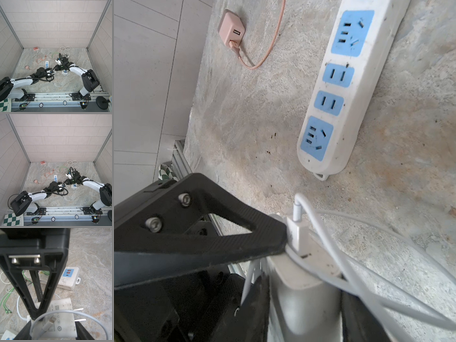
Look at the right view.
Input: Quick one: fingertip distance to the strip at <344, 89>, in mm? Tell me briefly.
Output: 152 mm from the fingertips.
